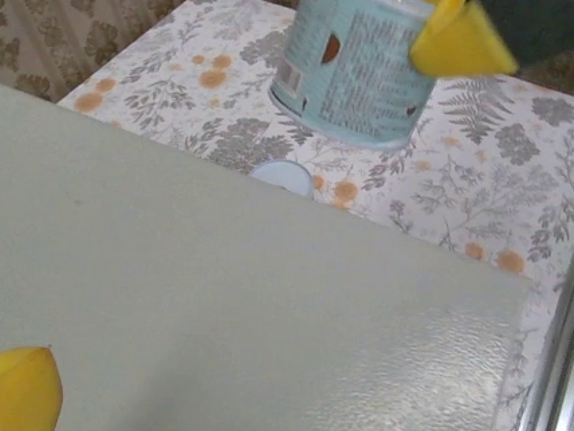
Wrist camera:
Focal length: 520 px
* **range offset the spot at pixel x=535, y=274 behind the spot at pixel x=309, y=360:** 396 millimeters
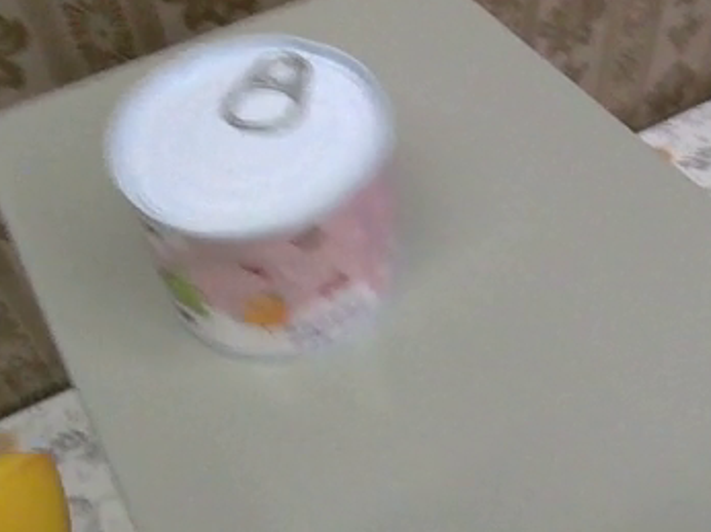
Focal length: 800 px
* **range offset the spot at pixel x=177, y=23 behind the spot at pixel x=153, y=463:** 256 millimeters
